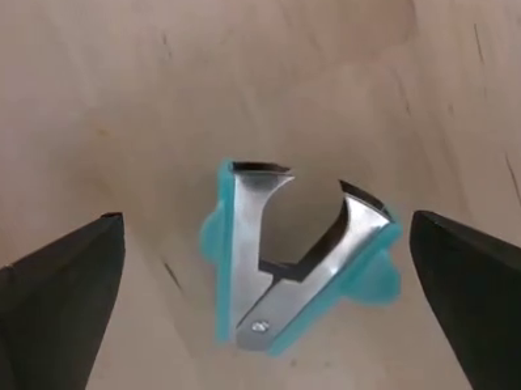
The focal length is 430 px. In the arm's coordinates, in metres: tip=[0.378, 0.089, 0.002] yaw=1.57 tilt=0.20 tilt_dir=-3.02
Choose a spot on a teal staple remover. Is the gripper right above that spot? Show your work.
Teal staple remover: pixel (275, 297)
Spot straight below the gripper: (270, 217)
Gap right in the image ≈ 0.001 m
Gap up in the image ≈ -0.018 m
Image right, in the arm's axes = (cos(yaw), sin(yaw)) = (cos(1.57), sin(1.57)) = (0.001, 1.000)
Image up, in the arm's axes = (-sin(yaw), cos(yaw)) = (-1.000, 0.001)
Move = gap right × image right + gap up × image up = 0.001 × (0.001, 1.000) + (-0.018) × (-1.000, 0.001) = (0.018, 0.001) m
Goal = tip + move = (0.378, 0.089) + (0.018, 0.001) = (0.396, 0.090) m
Length of the move = √(0.018² + 0.001²) = 0.018 m
Lined up (within 0.02 m)? 0.018 < 0.02, so yes
